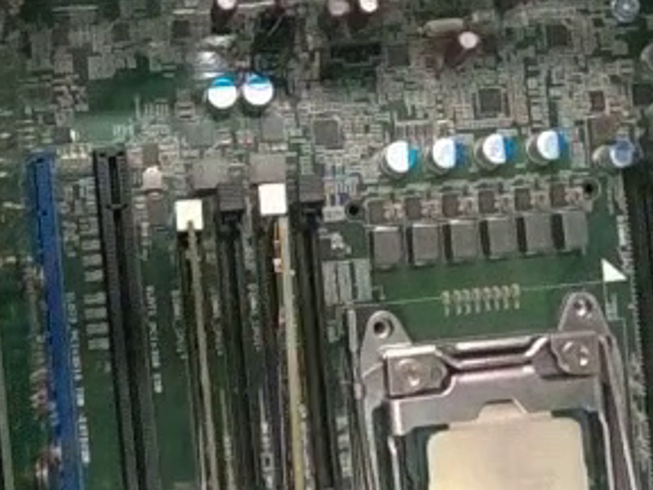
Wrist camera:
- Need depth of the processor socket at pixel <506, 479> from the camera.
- About 24.0 cm.
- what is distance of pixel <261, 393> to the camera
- About 23.6 cm.
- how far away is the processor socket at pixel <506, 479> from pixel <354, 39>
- About 12.3 cm.
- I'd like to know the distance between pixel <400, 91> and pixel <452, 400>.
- About 8.4 cm.
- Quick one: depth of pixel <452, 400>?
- About 24.0 cm.
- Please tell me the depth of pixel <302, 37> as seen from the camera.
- About 24.1 cm.
